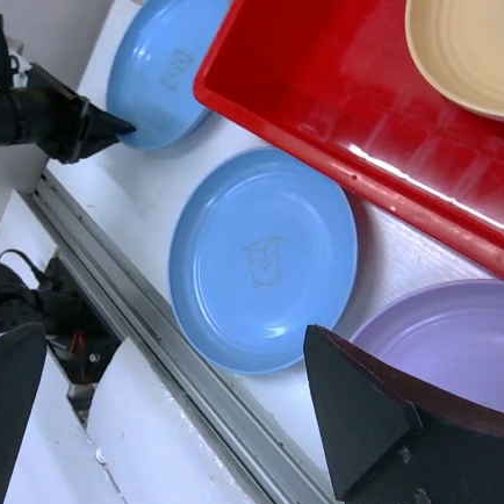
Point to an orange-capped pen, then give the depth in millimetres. Orange-capped pen not found.
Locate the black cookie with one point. No black cookie visible.
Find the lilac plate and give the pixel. column 470, row 350
